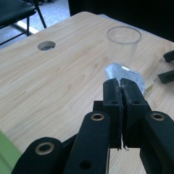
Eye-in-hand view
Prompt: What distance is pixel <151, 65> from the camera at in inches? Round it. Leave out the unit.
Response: 15

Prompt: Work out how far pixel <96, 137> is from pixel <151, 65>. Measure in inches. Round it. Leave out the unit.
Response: 14

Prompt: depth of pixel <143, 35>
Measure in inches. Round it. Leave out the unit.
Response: 19

